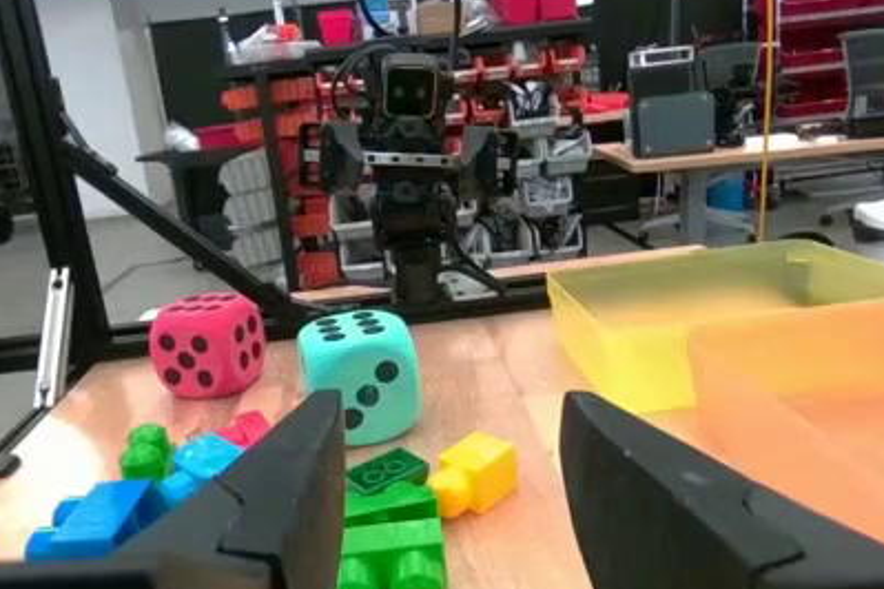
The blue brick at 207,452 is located 0.38 m from the end effector's fingertips.
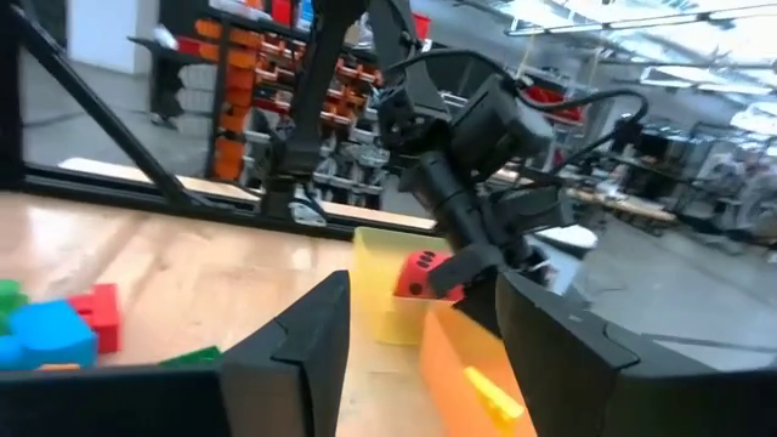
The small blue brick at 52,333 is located 0.34 m from the end effector's fingertips.
